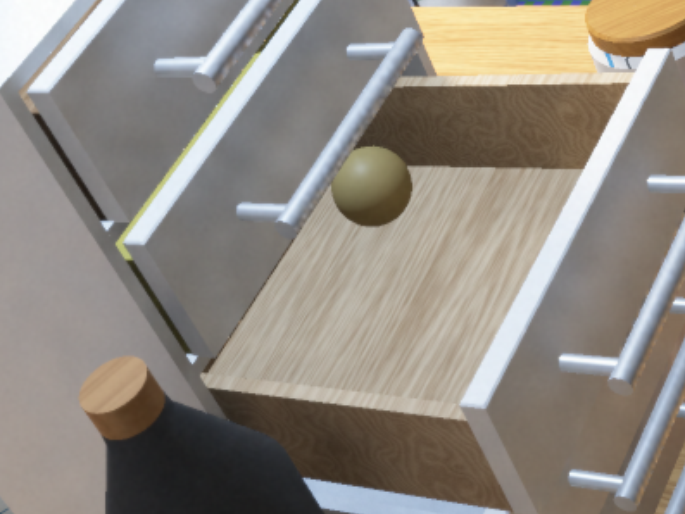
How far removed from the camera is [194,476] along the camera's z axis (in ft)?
2.12

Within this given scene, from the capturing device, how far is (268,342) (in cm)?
84.0

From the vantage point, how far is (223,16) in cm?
70.8

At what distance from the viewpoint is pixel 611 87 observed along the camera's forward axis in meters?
0.79

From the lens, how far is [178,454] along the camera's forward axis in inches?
25.33

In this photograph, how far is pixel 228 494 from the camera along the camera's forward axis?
650 mm

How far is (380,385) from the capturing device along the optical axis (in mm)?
784

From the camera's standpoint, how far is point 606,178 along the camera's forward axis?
2.373ft

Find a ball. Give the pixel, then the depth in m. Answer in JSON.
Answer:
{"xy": [371, 187], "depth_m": 0.846}
